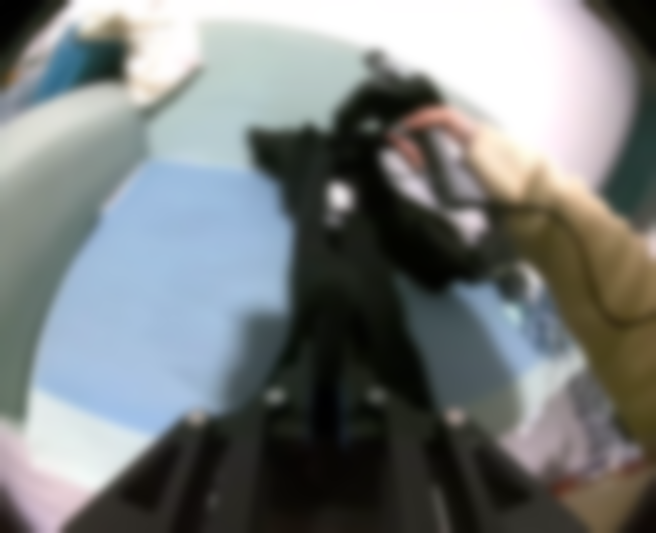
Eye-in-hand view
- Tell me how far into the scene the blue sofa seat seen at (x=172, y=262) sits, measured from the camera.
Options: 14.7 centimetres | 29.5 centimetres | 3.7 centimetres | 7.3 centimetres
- 29.5 centimetres
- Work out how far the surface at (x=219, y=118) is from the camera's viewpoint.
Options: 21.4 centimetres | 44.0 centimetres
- 44.0 centimetres
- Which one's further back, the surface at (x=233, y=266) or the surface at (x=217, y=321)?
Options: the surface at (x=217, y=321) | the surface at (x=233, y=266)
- the surface at (x=233, y=266)
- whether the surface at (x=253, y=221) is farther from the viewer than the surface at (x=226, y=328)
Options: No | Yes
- Yes
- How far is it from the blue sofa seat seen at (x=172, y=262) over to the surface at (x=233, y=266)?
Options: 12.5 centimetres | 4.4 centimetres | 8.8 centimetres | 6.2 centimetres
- 8.8 centimetres
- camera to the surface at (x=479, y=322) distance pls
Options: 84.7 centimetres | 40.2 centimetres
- 40.2 centimetres
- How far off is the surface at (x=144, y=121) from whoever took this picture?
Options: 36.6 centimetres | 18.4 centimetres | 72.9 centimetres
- 36.6 centimetres
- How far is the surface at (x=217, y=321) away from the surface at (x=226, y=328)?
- 1.4 centimetres.
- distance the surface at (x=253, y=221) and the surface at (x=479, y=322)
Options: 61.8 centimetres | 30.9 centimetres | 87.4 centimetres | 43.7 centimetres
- 43.7 centimetres
